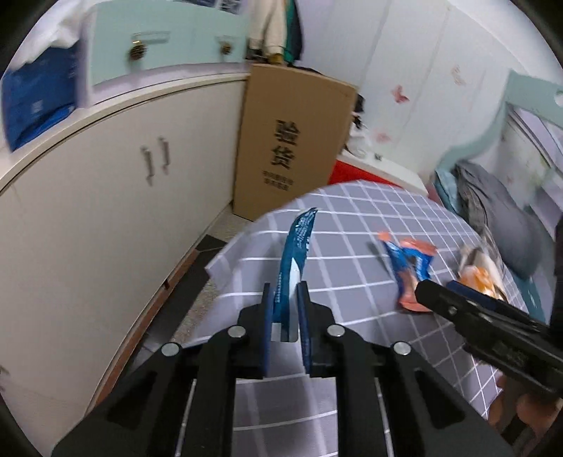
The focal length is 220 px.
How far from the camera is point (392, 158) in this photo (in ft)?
4.574

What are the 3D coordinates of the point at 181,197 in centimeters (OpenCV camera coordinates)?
(-37.4, -13.8, 72.3)

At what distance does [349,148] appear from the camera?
1.257 meters

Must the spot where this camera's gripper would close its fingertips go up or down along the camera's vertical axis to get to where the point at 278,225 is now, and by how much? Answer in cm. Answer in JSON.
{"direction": "up", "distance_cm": 4.5}

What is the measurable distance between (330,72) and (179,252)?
141.8 centimetres

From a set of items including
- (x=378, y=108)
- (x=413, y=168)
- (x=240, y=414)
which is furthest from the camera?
(x=413, y=168)

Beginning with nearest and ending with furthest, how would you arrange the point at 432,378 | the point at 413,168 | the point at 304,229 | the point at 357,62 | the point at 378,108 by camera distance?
the point at 432,378 → the point at 304,229 → the point at 357,62 → the point at 378,108 → the point at 413,168

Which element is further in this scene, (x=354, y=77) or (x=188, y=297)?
(x=354, y=77)

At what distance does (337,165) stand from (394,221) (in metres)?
1.041

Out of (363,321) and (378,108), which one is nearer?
(363,321)

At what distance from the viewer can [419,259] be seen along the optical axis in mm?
208

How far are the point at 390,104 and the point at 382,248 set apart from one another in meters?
1.427

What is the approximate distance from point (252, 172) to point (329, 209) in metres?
0.846

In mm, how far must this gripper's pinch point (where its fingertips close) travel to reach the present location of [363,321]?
84

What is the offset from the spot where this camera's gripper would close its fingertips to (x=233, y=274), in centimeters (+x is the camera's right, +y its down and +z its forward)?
(-4.1, -0.2, 4.4)

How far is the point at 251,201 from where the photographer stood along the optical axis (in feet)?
3.770

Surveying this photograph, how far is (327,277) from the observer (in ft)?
0.619

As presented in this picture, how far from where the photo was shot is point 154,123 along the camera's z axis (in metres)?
0.442

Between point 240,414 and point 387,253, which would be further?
point 387,253

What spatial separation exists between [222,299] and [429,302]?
15.3cm

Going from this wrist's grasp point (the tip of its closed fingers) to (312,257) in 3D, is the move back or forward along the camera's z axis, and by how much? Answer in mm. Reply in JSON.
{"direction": "forward", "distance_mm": 70}

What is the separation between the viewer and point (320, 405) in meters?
0.111

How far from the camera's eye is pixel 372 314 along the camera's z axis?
0.169 meters

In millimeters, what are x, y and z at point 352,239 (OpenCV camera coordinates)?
(75, 5, 229)

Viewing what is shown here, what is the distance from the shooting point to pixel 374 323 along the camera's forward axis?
16.3cm

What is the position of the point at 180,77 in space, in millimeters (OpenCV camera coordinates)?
(-347, -532, 522)

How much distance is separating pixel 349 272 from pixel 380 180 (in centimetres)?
122.3
